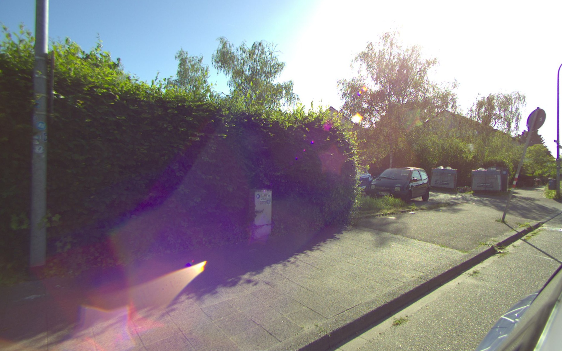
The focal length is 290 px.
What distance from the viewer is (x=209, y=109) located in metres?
5.10

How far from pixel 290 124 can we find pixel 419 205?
6.75 m

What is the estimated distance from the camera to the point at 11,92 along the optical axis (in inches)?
134

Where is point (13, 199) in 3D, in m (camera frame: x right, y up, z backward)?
(-3.04, -0.30, -3.34)

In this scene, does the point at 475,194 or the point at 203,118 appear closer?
the point at 203,118

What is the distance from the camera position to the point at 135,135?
13.9ft

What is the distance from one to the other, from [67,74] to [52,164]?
3.84 feet

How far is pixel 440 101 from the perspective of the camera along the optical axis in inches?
866

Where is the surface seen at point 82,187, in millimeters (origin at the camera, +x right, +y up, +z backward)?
(-2532, -194, -3779)

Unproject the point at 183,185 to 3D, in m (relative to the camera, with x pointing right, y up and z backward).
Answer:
(-1.51, -0.20, -4.66)

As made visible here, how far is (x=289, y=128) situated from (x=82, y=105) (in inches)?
143

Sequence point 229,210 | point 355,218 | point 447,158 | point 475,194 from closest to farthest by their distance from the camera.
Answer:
point 229,210
point 355,218
point 475,194
point 447,158

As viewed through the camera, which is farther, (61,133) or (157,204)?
(157,204)

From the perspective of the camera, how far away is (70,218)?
376cm

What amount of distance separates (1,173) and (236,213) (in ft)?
11.3

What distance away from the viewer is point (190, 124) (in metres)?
4.79

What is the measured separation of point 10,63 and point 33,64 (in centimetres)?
54

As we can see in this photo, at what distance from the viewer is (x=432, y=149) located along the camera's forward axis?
78.6ft

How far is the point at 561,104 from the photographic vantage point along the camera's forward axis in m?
17.9

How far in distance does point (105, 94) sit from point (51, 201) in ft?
5.00

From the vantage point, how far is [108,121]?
3951 mm

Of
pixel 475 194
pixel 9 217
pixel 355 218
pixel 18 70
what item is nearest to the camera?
pixel 9 217

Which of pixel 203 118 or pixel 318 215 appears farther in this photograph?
pixel 318 215
